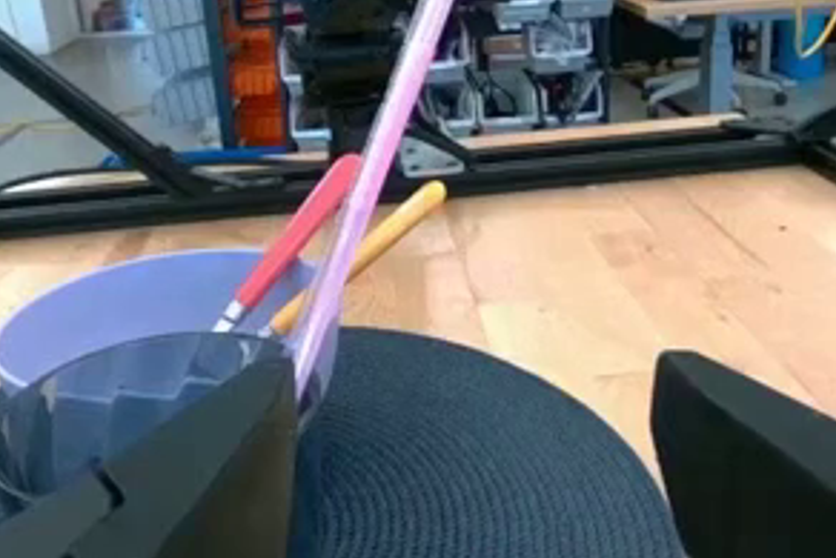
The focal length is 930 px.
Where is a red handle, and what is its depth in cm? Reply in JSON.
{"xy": [304, 221], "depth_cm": 44.4}
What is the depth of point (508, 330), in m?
0.53
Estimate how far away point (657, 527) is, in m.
0.35
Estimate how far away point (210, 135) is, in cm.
291.2
